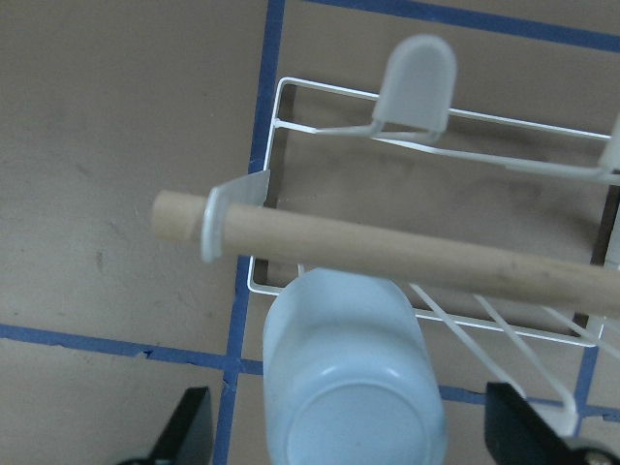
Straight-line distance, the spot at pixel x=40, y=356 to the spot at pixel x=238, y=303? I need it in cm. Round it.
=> about 14 cm
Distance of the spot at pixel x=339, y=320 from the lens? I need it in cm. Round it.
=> about 16 cm
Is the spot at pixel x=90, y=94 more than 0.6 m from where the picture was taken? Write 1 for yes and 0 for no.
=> 0
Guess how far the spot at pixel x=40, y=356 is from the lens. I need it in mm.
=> about 301 mm
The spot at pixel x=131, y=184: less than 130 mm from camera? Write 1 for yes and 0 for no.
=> 0
